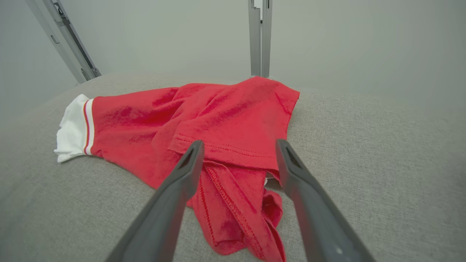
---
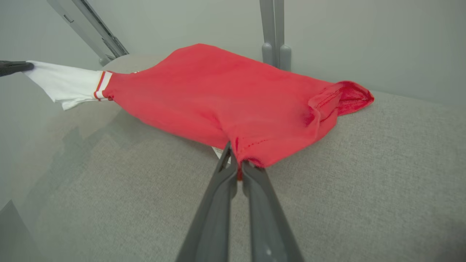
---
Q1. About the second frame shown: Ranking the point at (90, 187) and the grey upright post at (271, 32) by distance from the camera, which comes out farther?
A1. The grey upright post at (271, 32) sits farther back.

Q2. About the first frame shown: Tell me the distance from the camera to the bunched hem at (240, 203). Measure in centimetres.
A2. The camera is 14.2 cm from the bunched hem at (240, 203).

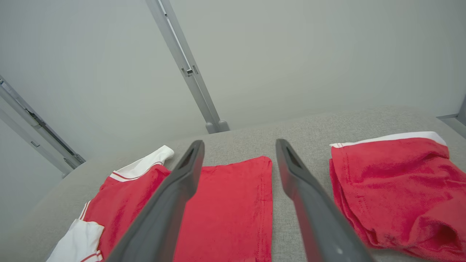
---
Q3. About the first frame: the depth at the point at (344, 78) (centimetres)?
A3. Estimated at 60.1 cm.

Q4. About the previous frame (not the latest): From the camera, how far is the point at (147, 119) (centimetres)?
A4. Looks like 24.3 cm.

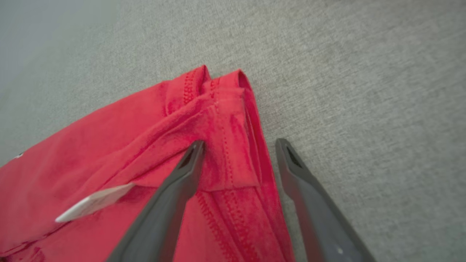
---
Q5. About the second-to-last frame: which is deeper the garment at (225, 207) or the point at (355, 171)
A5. That would be the garment at (225, 207).

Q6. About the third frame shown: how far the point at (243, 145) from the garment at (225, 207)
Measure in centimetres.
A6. Close to 15.9 cm.

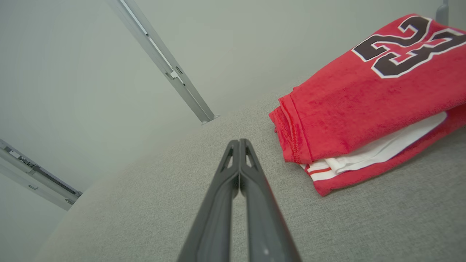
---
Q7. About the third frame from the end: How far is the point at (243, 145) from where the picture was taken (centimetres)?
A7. Approximately 41.8 cm.

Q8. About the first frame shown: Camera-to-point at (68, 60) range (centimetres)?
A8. Roughly 81.1 cm from the viewpoint.

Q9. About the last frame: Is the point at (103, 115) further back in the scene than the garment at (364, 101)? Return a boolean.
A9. true

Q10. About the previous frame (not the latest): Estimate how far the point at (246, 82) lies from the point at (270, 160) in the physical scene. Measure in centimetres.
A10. I'd say 4.6 cm.

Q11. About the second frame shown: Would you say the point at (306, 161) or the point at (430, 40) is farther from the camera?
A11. That would be the point at (430, 40).

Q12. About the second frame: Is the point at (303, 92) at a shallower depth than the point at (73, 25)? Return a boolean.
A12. true

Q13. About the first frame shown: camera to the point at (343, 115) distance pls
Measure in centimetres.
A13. 28.2 cm or so.

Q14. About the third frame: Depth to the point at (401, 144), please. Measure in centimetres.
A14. Roughly 22.7 cm from the viewpoint.

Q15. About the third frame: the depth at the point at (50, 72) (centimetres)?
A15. It's roughly 83.9 cm from the lens.

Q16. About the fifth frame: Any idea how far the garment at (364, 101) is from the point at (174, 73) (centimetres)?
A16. Around 69.4 cm, point to point.

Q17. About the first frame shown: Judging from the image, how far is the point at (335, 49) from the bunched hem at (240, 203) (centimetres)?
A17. Around 61.1 cm, point to point.

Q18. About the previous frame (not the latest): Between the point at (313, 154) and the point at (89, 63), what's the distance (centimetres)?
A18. Looks like 23.4 cm.

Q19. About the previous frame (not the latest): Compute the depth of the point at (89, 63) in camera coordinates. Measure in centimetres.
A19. I'd say 18.9 cm.

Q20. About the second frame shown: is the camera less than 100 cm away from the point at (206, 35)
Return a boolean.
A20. true

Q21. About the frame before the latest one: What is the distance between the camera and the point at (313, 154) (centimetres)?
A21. The depth is 8.9 cm.

